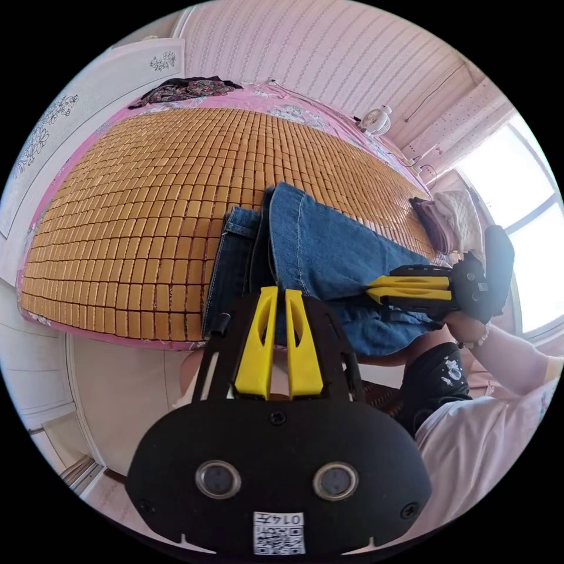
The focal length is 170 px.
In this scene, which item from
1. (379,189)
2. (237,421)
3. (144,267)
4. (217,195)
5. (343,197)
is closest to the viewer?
(237,421)

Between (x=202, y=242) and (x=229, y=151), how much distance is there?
0.870ft

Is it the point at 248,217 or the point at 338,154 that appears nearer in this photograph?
the point at 248,217

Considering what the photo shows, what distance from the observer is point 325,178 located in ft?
1.23

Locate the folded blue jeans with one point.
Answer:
(328,259)

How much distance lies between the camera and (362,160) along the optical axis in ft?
1.73

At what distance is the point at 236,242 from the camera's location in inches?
7.95

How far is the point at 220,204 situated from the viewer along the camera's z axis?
0.25 m

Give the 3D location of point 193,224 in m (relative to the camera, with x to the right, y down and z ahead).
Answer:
(-0.142, -0.100, 0.227)

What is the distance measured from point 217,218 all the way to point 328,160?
431 mm

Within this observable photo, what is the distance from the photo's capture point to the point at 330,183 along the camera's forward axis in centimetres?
37.7

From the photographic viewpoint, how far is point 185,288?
0.658 ft

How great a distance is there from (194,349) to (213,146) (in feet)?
1.44

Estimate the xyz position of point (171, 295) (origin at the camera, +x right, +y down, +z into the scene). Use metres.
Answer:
(-0.152, 0.011, 0.193)

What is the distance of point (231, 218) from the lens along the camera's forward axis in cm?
20.2

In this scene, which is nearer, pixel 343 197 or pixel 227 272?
pixel 227 272

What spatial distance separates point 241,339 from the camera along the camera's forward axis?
7.9 cm

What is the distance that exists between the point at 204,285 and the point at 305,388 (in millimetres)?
196
